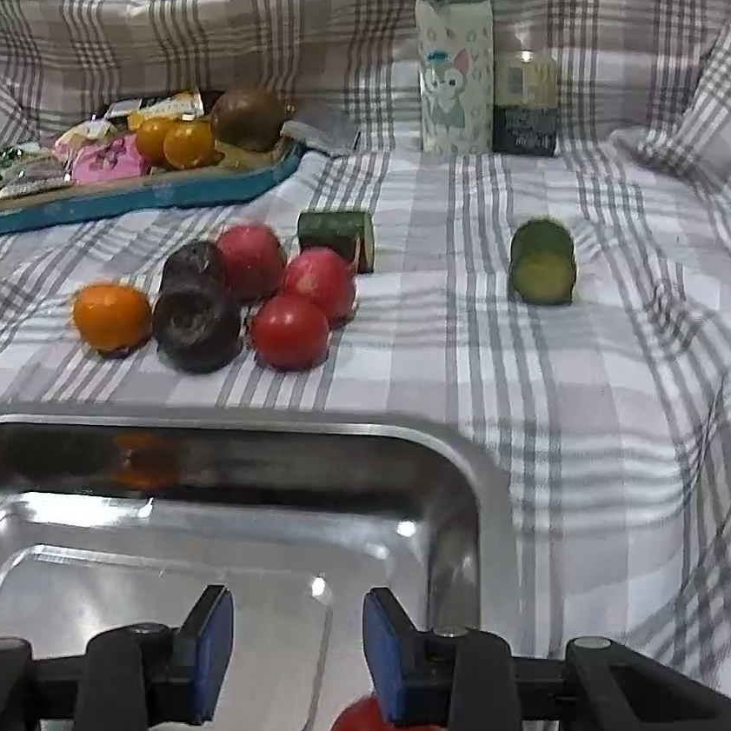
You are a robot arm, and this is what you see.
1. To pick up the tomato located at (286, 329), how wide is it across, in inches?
about 1.4 inches
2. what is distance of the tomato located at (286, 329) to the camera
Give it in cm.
about 28.2 centimeters
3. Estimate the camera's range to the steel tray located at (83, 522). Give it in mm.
about 264 millimeters
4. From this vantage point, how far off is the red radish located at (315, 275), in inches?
about 11.8 inches
